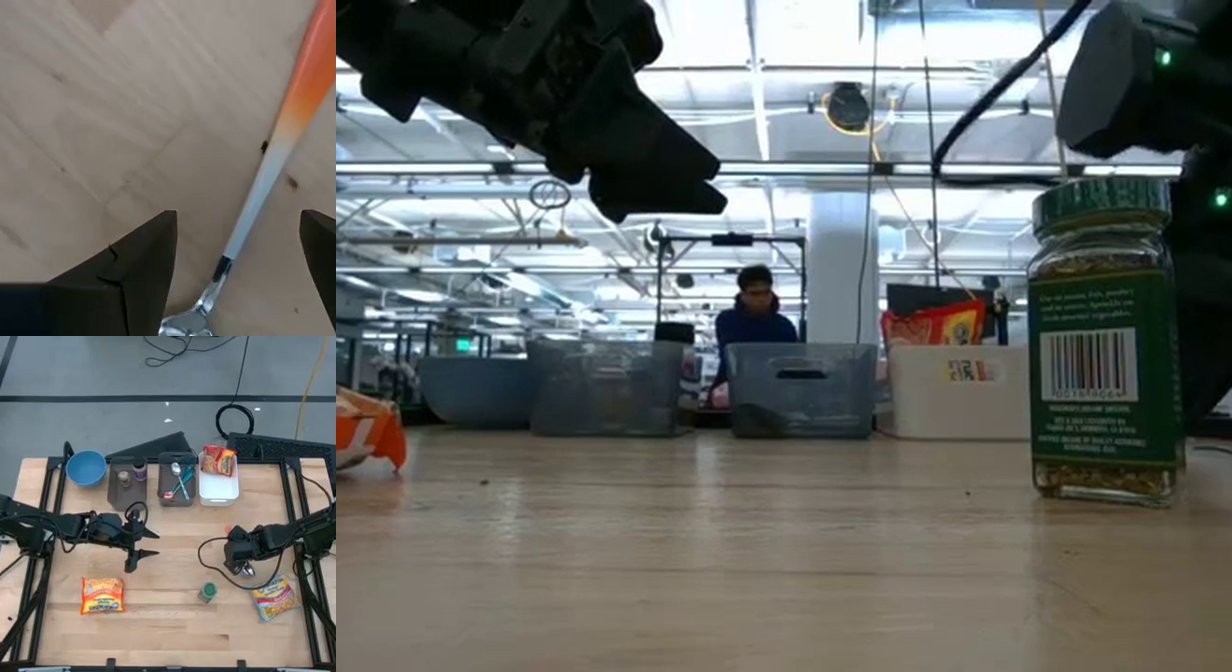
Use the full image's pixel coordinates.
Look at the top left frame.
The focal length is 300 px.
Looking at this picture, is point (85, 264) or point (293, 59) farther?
point (293, 59)

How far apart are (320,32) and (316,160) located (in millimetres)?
50

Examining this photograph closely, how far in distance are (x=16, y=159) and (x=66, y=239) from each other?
0.122 ft

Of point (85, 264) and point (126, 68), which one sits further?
point (126, 68)

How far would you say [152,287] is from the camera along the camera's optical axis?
78 mm

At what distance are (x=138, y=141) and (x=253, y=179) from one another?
0.048m

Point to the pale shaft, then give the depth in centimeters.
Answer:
(258, 202), 11.7 centimeters

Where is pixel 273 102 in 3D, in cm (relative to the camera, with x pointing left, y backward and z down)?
(-4.2, -11.4, -2.6)

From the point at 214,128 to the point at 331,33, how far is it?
0.191 feet

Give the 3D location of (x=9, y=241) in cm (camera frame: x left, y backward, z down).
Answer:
(6.3, -12.9, 2.9)

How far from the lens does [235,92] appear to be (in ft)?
0.380

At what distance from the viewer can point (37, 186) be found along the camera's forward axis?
126mm

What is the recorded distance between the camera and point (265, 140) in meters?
0.116

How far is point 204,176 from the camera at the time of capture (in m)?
0.119

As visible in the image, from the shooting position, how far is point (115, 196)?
123mm

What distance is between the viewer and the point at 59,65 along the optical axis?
12.2 centimetres

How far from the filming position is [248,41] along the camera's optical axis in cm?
11.4
